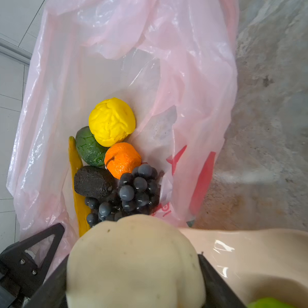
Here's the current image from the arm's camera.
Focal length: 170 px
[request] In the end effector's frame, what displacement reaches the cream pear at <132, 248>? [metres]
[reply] 0.000 m left, 0.024 m up, 0.010 m back.
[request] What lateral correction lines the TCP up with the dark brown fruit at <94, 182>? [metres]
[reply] 0.066 m left.
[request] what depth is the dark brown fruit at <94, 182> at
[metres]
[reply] 0.287 m.
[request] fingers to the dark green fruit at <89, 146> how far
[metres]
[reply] 0.224 m.
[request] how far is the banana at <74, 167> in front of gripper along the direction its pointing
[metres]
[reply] 0.227 m.
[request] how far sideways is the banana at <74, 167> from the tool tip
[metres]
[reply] 0.111 m left.
